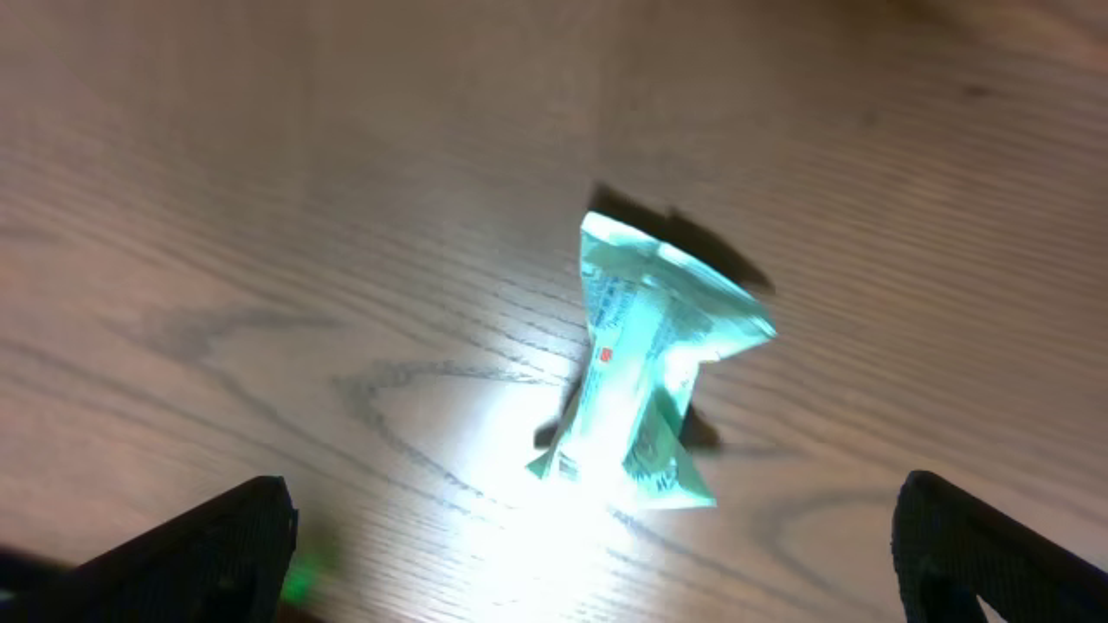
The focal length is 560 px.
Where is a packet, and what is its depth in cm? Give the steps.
Location: (650, 374)
Opposite edges: (600, 496), (686, 255)
Apparent span = sqrt((686 - 600)**2 + (496 - 255)**2) = 256 px
Real span ~ 10.2 cm
Distance = focal length * real span / apparent span = 560 * 10.2 / 256 = 22.3 cm
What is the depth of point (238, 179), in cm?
24.7
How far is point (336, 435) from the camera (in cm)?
28.1
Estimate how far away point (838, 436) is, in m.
0.25
